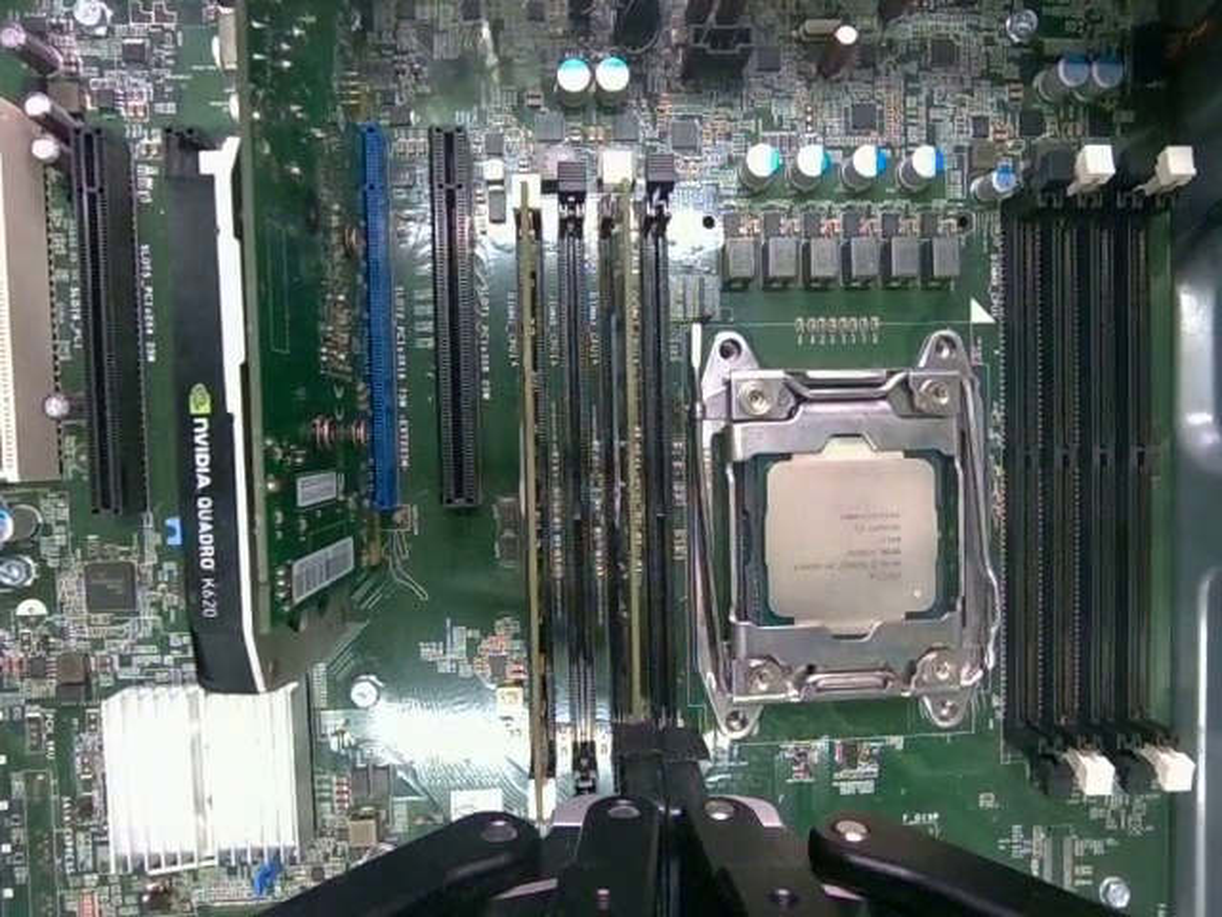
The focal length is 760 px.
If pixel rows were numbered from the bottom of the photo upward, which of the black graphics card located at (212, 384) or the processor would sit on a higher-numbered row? The black graphics card
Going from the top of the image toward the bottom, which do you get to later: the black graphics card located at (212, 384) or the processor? The processor
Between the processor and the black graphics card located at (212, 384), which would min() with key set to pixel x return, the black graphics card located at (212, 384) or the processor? The black graphics card
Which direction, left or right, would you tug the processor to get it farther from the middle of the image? Right
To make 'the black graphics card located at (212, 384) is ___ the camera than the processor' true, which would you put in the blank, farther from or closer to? Closer to
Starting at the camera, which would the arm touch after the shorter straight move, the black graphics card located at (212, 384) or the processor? The black graphics card
